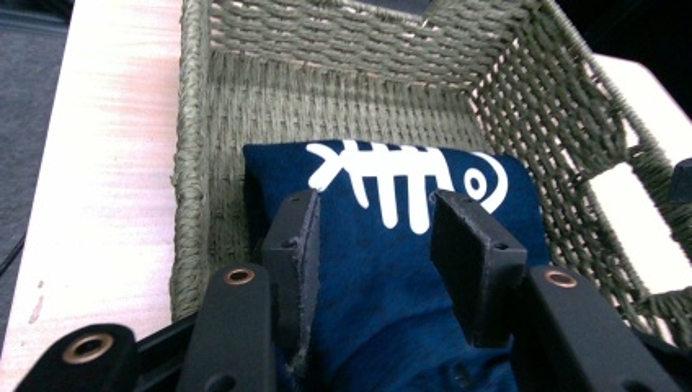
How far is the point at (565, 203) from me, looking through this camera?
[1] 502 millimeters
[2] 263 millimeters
2

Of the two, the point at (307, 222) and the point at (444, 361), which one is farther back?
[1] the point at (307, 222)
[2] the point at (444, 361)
2

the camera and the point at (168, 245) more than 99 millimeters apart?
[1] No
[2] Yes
2

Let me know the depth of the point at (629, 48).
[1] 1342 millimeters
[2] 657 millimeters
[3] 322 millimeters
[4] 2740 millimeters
1

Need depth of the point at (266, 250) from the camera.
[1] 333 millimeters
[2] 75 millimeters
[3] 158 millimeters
2

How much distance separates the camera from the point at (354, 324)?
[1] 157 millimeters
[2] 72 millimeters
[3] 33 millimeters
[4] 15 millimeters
1

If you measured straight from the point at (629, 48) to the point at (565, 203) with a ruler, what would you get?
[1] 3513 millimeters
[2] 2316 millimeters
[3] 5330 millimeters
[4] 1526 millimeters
4

